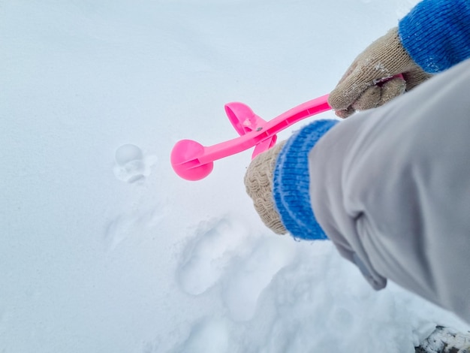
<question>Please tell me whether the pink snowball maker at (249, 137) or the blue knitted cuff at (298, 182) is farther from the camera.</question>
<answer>It would be the pink snowball maker.</answer>
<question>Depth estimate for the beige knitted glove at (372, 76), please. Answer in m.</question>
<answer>About 0.496 metres from the camera.</answer>
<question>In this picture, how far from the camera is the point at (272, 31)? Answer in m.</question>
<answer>0.736 metres or so.</answer>
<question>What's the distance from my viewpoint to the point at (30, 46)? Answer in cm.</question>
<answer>The point at (30, 46) sits about 63.4 centimetres away.</answer>
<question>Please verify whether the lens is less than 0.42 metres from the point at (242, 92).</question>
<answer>no</answer>
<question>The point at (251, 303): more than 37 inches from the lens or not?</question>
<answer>no</answer>
